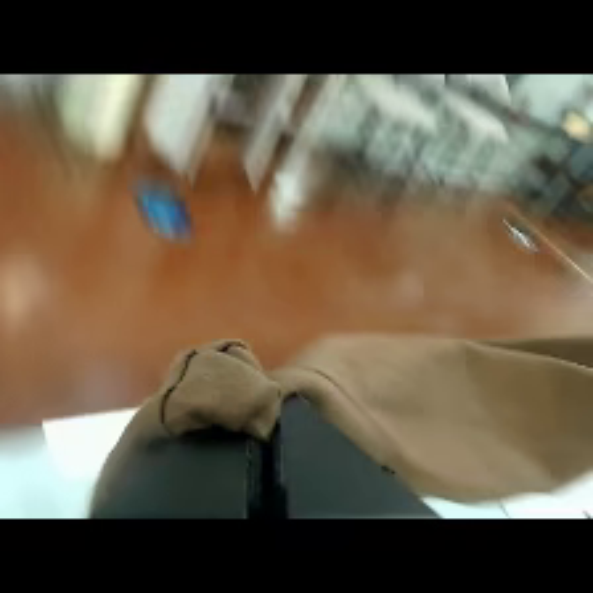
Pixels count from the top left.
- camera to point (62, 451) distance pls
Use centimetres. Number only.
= 77.2
